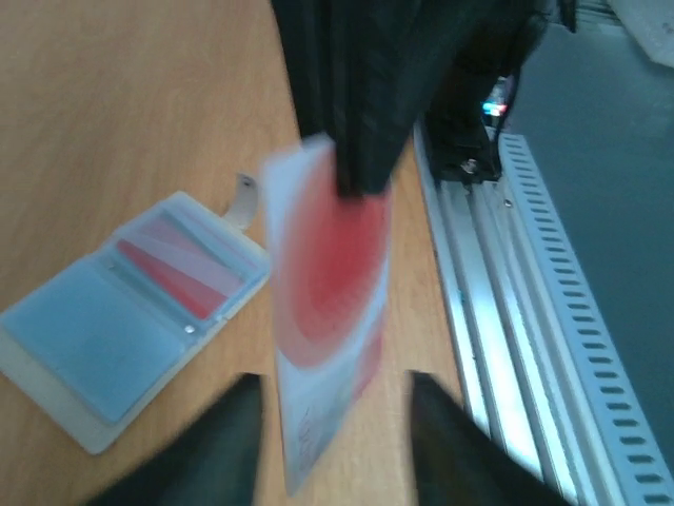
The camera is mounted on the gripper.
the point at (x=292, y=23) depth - 72 millimeters.
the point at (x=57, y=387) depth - 229 millimeters.
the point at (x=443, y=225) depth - 355 millimeters.
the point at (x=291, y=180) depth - 70 millimeters.
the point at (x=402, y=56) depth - 78 millimeters.
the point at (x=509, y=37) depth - 332 millimeters.
